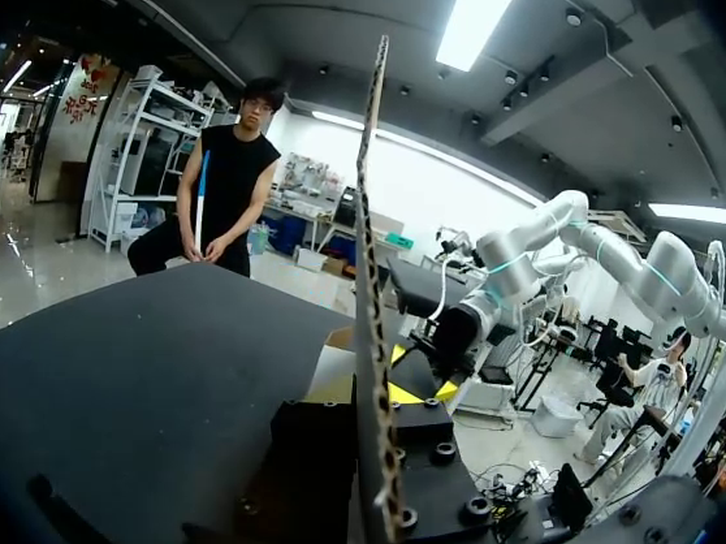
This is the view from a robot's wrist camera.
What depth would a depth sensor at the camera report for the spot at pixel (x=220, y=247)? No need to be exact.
about 1095 millimetres
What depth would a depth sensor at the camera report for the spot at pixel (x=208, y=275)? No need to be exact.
about 630 millimetres
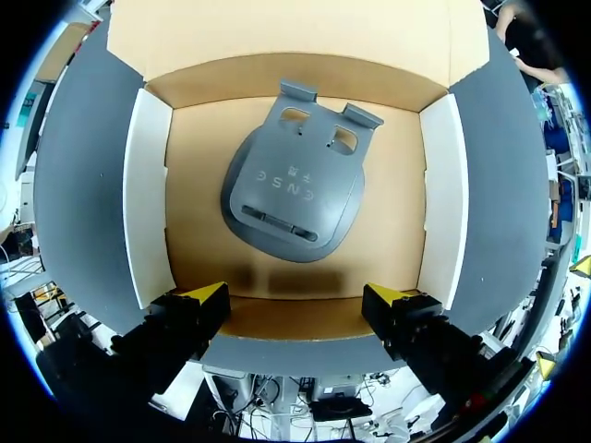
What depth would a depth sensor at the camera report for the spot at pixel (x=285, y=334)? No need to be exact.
about 87 millimetres
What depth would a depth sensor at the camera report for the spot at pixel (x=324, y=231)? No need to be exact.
about 90 millimetres
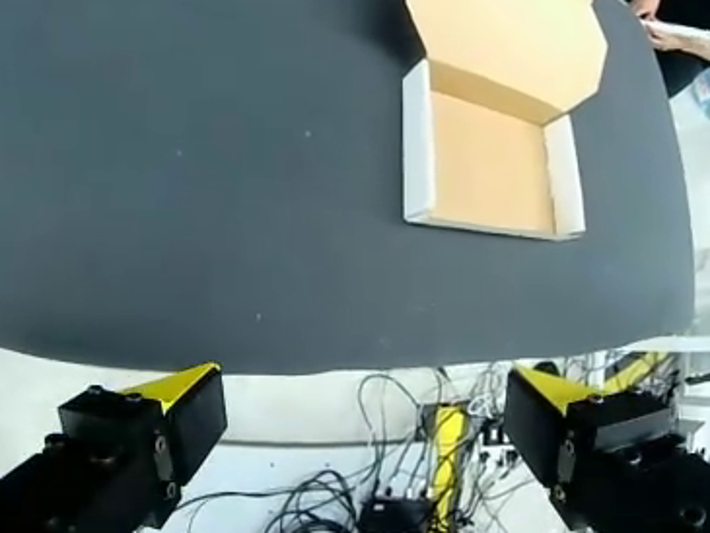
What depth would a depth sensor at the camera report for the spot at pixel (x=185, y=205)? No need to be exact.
about 280 millimetres
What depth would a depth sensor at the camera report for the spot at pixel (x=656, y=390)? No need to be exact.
about 1563 millimetres
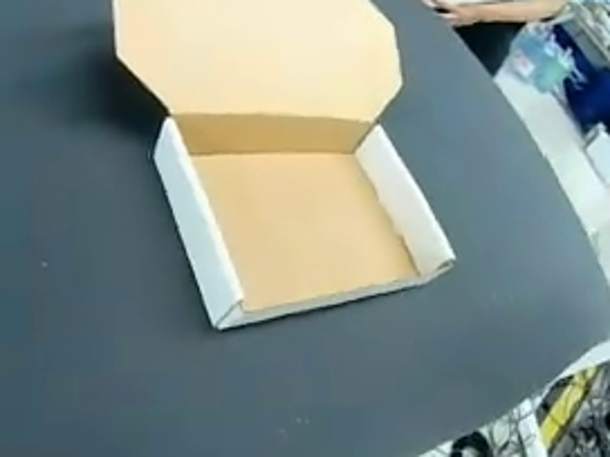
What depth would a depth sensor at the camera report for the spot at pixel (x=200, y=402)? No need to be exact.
about 252 millimetres
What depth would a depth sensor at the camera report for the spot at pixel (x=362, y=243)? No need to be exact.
about 378 millimetres
